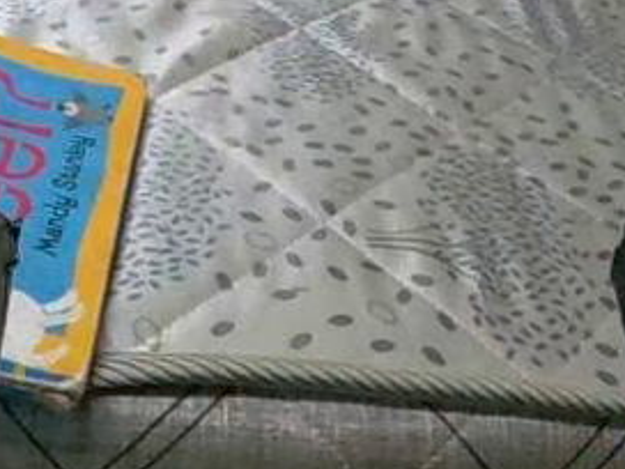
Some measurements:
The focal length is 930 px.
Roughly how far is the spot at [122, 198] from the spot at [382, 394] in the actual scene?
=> Roughly 12.1 cm.
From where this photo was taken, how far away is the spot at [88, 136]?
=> Roughly 36.1 cm.
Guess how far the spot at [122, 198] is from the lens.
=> Roughly 34.8 cm.
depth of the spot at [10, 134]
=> Roughly 34.7 cm.
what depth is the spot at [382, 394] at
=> Roughly 31.3 cm.
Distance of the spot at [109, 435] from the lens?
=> Roughly 29.0 cm.
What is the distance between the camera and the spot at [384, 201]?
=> Roughly 38.1 cm.
